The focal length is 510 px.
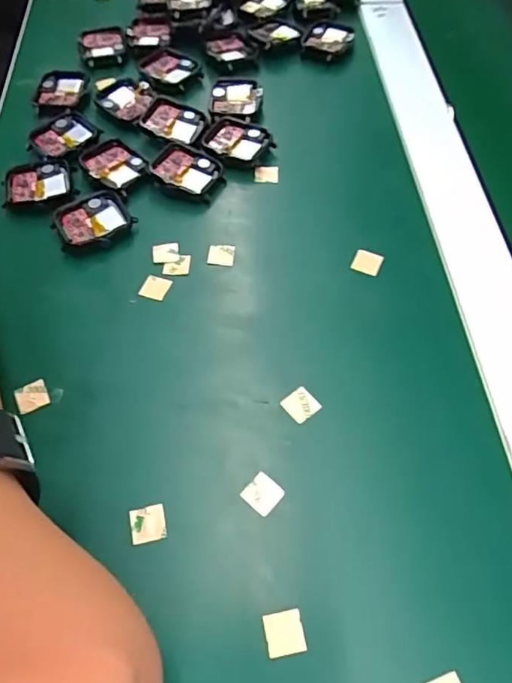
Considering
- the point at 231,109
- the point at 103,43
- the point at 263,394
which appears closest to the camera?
the point at 263,394

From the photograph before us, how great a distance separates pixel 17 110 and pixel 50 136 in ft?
0.14

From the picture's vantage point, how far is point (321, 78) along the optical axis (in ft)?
1.39

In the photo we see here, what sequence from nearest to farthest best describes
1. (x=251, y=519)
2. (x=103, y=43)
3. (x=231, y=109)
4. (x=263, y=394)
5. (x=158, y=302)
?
(x=251, y=519)
(x=263, y=394)
(x=158, y=302)
(x=231, y=109)
(x=103, y=43)

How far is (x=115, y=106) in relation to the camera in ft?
1.24

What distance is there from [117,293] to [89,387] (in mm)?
62

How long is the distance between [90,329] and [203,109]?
0.615 ft

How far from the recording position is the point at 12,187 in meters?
0.34

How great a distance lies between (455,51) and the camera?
644mm

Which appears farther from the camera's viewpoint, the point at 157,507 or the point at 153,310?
the point at 153,310

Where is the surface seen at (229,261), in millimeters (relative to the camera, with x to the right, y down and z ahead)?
(-16, -49, 315)

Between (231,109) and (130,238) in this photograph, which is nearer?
(130,238)

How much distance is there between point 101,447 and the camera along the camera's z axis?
25.6 cm

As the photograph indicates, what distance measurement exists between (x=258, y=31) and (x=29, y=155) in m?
0.21

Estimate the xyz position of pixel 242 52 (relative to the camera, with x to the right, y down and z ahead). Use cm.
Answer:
(-1.1, -23.3, 41.1)

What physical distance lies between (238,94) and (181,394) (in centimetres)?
24.4

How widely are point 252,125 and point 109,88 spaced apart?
0.12 meters

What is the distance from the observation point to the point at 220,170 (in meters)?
0.35

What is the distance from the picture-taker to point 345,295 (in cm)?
33.0

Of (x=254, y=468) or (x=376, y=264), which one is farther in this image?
(x=376, y=264)

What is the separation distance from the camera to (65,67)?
1.298 ft

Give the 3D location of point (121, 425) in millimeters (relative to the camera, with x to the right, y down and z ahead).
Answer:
(-69, 43, 261)

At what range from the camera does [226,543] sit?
0.759 feet
